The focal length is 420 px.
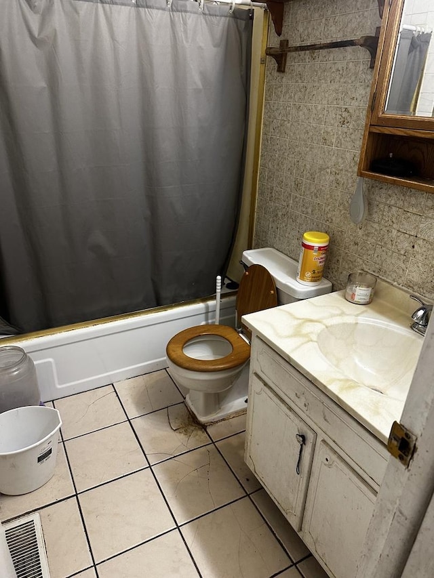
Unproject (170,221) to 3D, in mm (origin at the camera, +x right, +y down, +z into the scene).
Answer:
(-228, -330, 2072)

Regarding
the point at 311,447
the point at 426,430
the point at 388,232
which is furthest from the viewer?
the point at 388,232

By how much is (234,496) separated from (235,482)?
0.21 feet

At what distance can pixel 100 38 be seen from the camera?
1659mm

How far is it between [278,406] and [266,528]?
0.53 m

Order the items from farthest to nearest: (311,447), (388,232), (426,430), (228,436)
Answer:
(228,436) > (388,232) > (311,447) > (426,430)

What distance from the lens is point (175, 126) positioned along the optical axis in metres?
1.91

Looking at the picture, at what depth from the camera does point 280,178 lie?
80.0 inches

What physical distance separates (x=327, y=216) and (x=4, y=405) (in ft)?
5.14

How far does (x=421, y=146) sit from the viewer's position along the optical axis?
135 cm

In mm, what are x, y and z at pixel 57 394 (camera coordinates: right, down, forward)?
(-790, 526, 2098)

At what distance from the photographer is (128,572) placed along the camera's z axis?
4.54 ft

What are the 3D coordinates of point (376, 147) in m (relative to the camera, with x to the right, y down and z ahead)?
(0.53, -0.47, 1.41)

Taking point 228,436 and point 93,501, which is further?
point 228,436

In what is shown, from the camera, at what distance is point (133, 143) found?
186 cm

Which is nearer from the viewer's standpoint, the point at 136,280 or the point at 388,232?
the point at 388,232

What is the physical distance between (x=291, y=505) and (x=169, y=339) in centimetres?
113

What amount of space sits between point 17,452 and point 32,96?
1.33 meters

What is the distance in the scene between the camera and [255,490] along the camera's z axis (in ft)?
5.51

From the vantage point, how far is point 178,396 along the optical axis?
2.15m

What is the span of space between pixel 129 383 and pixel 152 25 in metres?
1.67

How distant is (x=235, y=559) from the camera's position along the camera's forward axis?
1437 mm

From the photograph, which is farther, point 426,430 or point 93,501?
point 93,501
